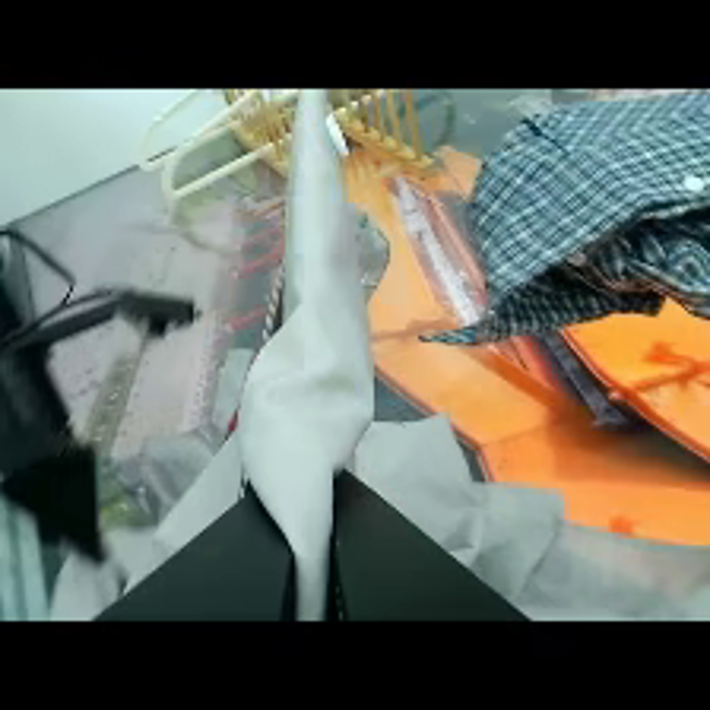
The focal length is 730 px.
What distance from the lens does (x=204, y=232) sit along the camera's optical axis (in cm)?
85.6

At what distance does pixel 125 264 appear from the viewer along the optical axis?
862 millimetres

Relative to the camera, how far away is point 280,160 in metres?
0.92

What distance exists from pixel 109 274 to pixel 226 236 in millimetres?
147

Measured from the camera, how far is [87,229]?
0.97m

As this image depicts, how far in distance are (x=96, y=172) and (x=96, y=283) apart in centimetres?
32.9

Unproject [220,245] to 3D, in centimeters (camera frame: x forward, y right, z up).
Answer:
(82.1, -9.9, 16.8)

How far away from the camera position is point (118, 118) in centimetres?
106.1

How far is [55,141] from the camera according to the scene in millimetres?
1052

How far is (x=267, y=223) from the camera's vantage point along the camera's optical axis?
824 millimetres

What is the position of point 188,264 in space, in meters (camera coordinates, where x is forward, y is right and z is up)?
(0.814, -0.134, 0.145)

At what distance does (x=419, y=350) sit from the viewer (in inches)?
23.32

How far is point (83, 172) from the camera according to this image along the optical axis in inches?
42.84

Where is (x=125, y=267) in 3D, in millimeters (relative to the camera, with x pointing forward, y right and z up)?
(854, -215, 149)

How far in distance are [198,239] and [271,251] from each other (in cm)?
12.0
